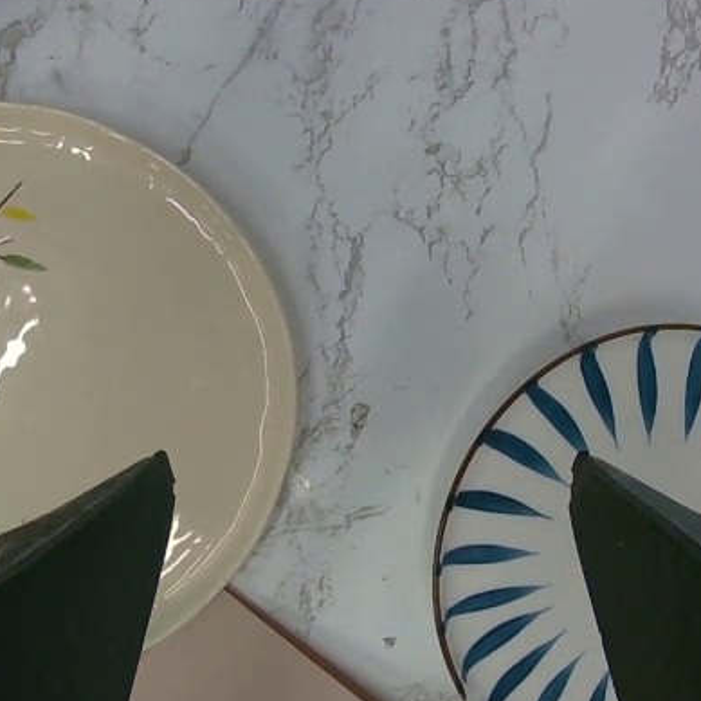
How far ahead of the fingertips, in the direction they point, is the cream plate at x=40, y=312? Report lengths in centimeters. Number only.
10.9
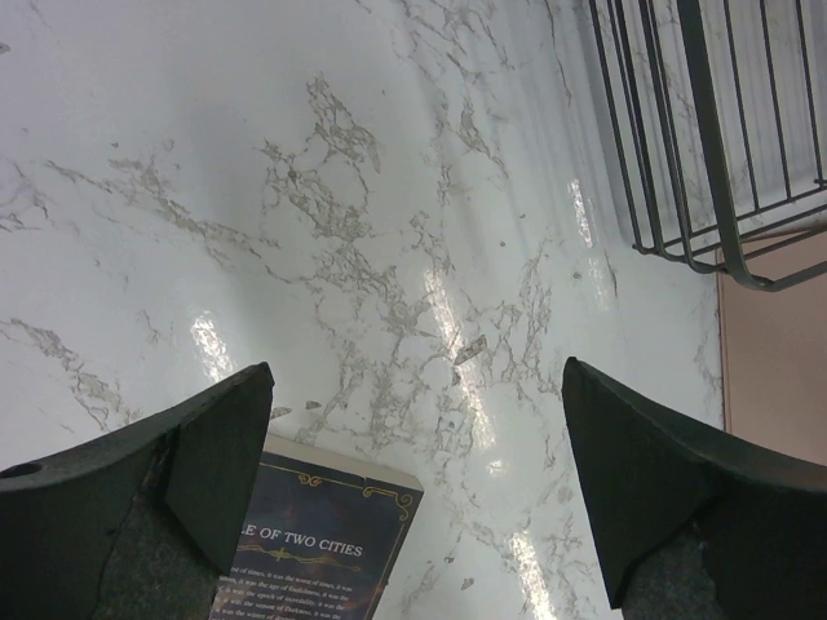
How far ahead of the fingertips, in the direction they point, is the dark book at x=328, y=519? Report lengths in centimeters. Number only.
1.4
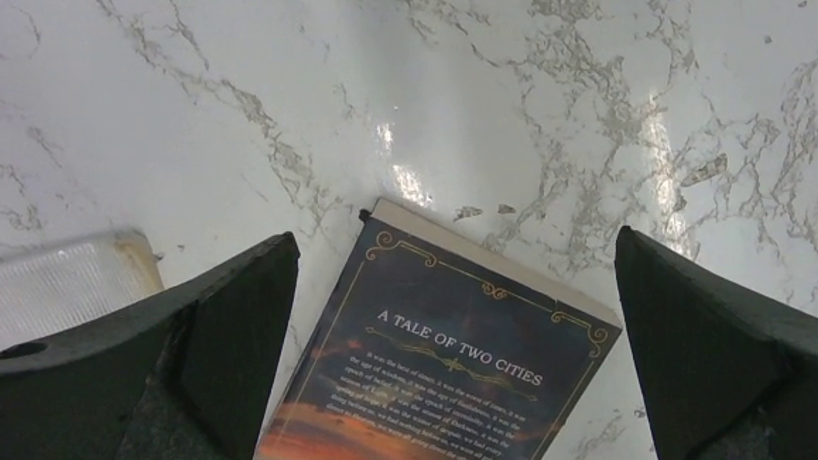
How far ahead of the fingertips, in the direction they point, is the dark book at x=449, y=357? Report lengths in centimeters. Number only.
3.1
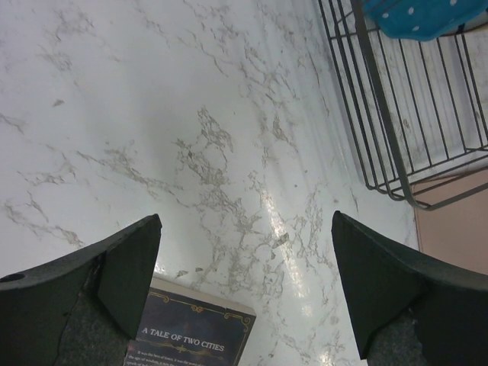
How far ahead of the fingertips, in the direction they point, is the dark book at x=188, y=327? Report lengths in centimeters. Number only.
0.7
